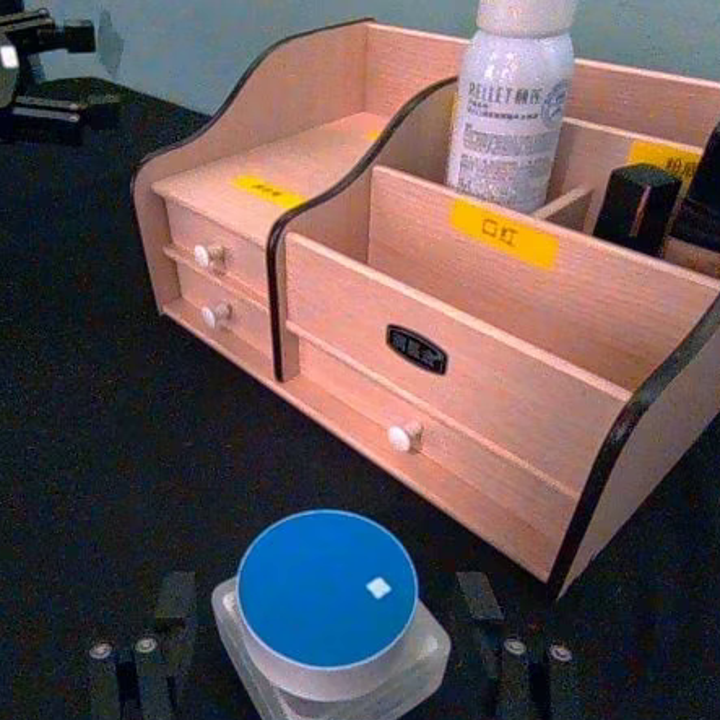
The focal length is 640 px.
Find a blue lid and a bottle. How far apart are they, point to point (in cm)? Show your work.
Blue lid: pixel (325, 577), depth ≈ 19.2 cm
Bottle: pixel (517, 69), depth ≈ 24.2 cm
Difference across the image ≈ 19.4 cm
Depth difference = 24.2 - 19.2 = 5.0 cm
Distance = √(difference across the image² + depth difference²) = √(19.4² + 5.0²) = 20.0 cm
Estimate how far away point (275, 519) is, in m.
0.279
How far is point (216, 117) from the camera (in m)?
0.365
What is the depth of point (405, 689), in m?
0.196
